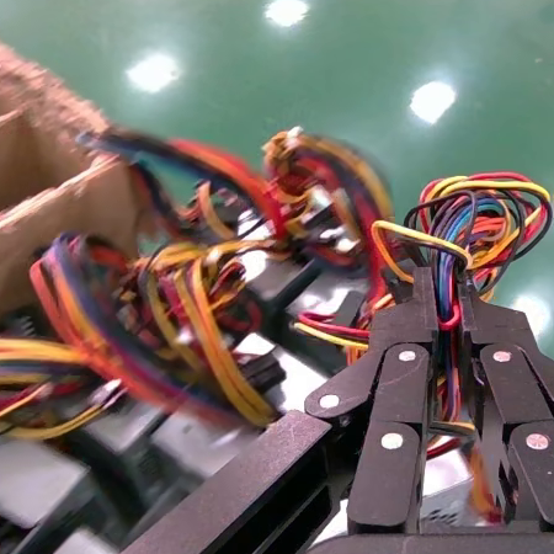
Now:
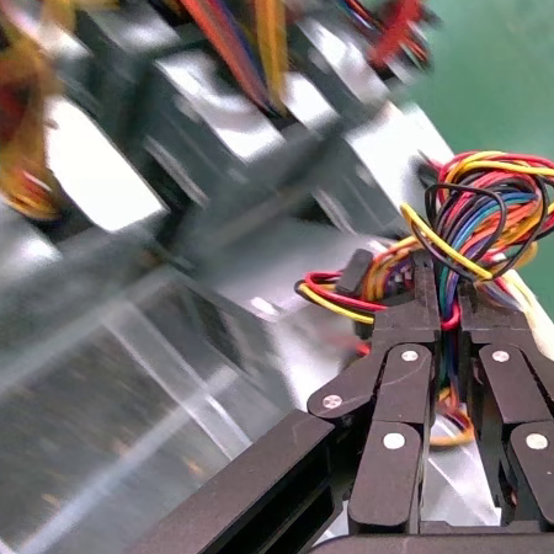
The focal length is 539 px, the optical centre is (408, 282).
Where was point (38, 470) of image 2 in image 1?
out of view
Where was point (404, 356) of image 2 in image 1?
on the gripper
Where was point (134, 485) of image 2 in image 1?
out of view
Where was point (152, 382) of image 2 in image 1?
out of view
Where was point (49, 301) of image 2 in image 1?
out of view
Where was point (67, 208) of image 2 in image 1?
out of view
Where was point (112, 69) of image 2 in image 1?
[120, 460]
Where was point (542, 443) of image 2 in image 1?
on the gripper
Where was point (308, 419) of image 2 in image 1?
on the gripper
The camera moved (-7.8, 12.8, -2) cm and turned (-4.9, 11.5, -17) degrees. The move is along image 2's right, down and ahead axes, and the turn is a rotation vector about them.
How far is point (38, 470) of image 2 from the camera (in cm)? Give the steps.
Same point in image 1: out of view, so can't triangulate
Estimated depth ≈ 31.4 cm
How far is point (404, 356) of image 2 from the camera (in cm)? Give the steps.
Same point in image 1: it moves with the camera, so can't triangulate
Estimated depth ≈ 11.6 cm
